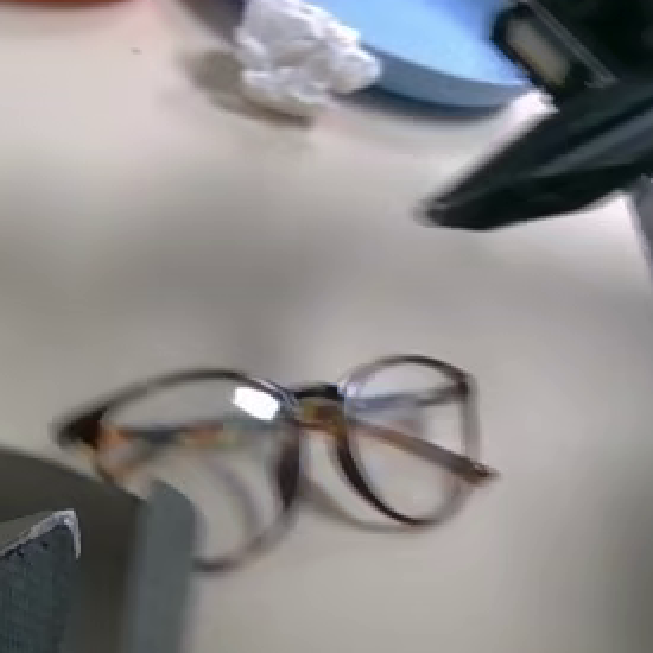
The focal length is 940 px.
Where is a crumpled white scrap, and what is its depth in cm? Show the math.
Position in the image: (295, 51)
Opposite edges: (236, 37), (370, 85)
Size in pixels = √((370 − 236)² + (85 − 37)²) = 142 px
True size ≈ 6.0 cm
Depth = focal length × true size ÷ size in pixels = 940 × 6.0 ÷ 142 = 39.7 cm
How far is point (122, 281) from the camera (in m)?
0.28
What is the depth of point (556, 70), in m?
0.25
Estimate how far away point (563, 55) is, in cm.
24.7
